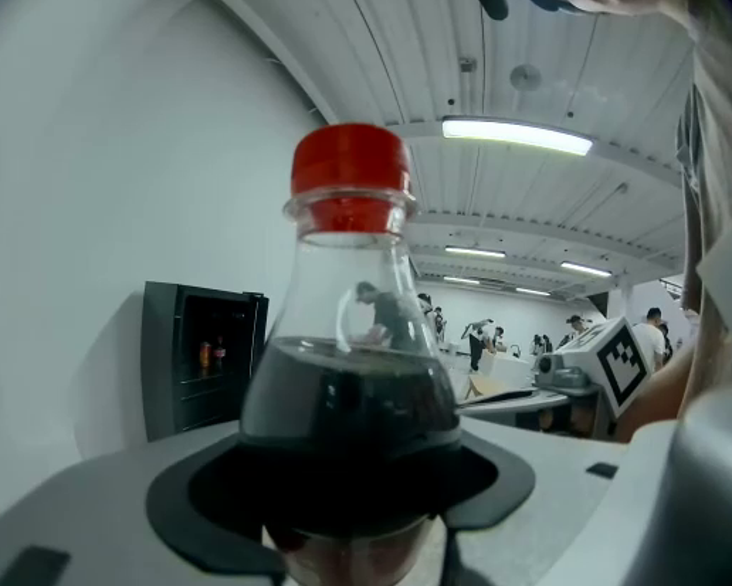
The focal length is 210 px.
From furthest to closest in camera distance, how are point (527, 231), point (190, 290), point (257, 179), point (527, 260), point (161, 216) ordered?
point (527, 260)
point (527, 231)
point (257, 179)
point (161, 216)
point (190, 290)

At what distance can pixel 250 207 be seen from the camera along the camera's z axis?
4.223 feet

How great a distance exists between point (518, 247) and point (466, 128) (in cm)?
367.2

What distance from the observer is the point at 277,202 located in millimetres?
1544

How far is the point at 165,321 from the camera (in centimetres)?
55.6

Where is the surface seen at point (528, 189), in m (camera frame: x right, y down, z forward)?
(2.103, -1.374, 2.339)

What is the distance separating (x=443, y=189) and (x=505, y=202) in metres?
0.944

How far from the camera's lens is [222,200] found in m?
1.062

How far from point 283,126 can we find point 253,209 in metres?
0.806

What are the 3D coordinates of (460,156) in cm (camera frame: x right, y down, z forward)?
(106.5, -153.9, 214.8)

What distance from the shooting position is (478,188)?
8.631ft

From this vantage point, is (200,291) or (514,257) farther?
(514,257)

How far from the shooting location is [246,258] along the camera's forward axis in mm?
1302

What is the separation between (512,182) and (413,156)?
128.8 cm

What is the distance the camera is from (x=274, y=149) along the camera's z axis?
4.661 ft

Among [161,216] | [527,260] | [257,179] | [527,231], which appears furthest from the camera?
[527,260]

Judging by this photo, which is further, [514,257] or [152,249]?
[514,257]

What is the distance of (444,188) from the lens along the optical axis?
2834 millimetres

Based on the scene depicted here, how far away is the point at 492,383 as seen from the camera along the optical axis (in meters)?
2.241

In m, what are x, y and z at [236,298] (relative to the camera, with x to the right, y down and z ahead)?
(-0.535, 0.015, 0.796)

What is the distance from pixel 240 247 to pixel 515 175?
9.751 ft

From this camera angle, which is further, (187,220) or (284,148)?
(284,148)

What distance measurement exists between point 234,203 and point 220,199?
0.109m
